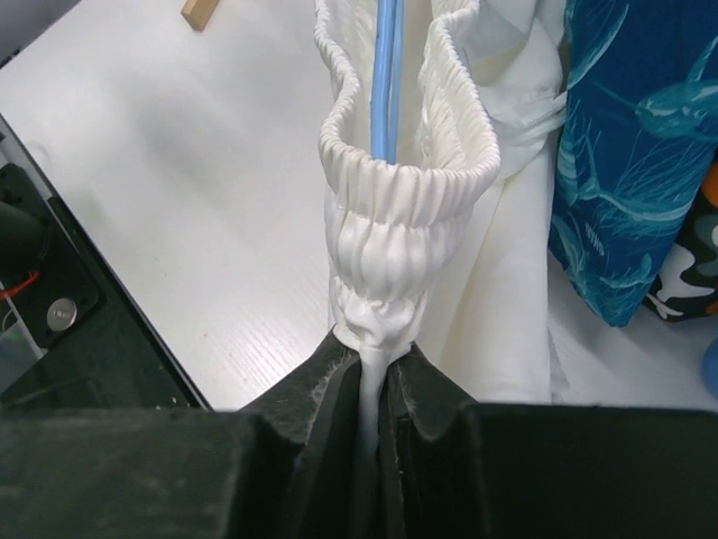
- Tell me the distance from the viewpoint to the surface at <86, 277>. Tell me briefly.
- The range from the camera to the surface at <86, 277> is 43.9cm.
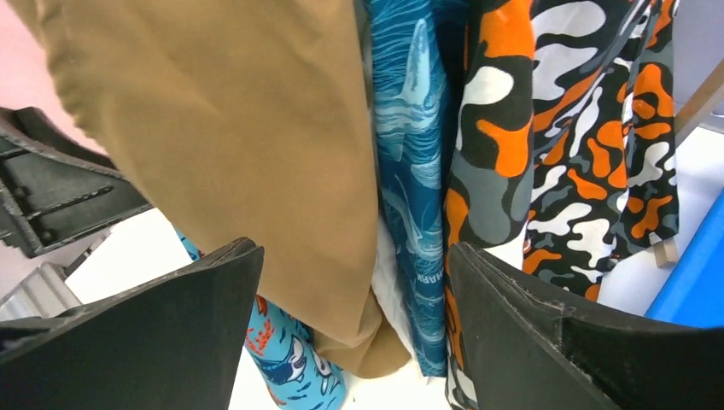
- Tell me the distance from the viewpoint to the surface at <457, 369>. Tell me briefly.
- The range from the camera to the surface at <457, 369> is 28.4cm.
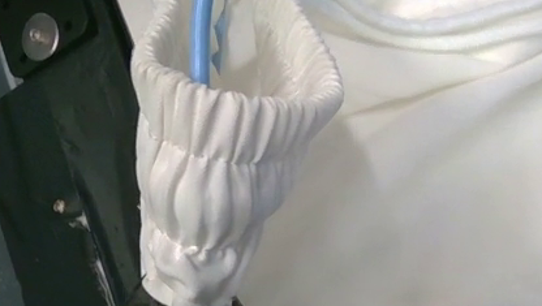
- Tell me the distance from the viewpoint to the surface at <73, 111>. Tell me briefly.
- The range from the camera to the surface at <73, 111> is 33.9cm.
